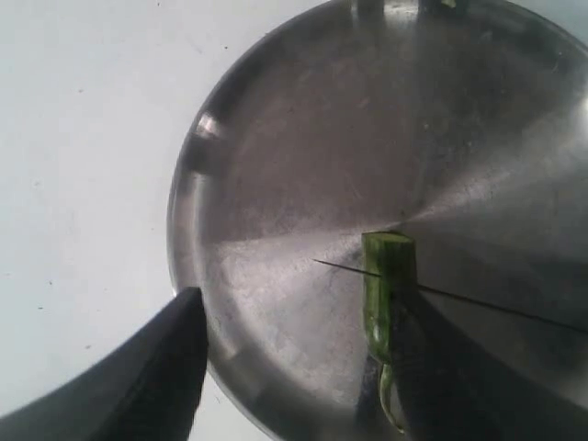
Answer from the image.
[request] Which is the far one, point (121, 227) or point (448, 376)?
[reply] point (121, 227)
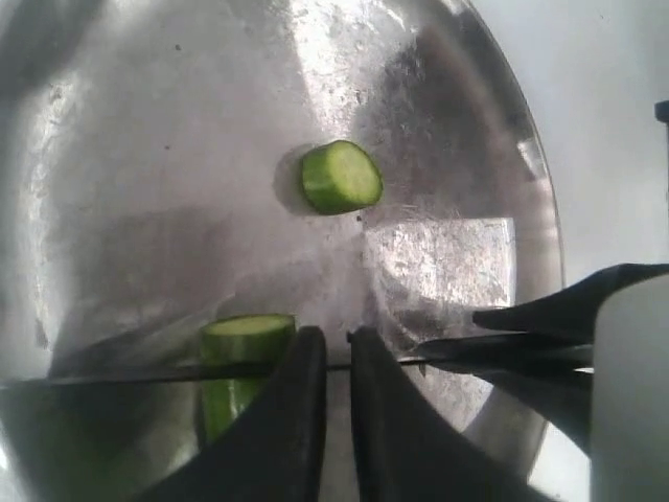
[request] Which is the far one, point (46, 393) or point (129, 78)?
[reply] point (129, 78)
